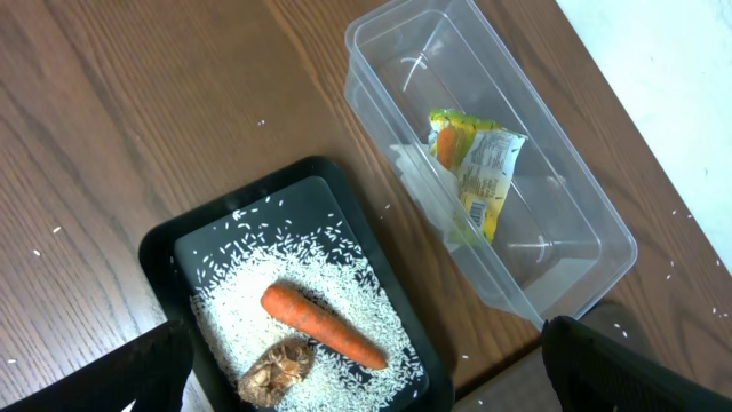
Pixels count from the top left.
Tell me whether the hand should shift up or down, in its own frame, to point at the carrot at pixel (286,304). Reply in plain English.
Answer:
Move the gripper down.
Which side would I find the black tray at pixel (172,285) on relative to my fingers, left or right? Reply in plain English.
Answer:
Confirmed: left.
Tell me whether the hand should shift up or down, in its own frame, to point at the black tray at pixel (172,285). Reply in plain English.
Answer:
You'd move down.
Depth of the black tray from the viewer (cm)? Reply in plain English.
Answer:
The black tray sits about 33.5 cm away.
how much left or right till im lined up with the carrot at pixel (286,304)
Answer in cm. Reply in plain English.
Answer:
Should be 7.3 cm to the left.
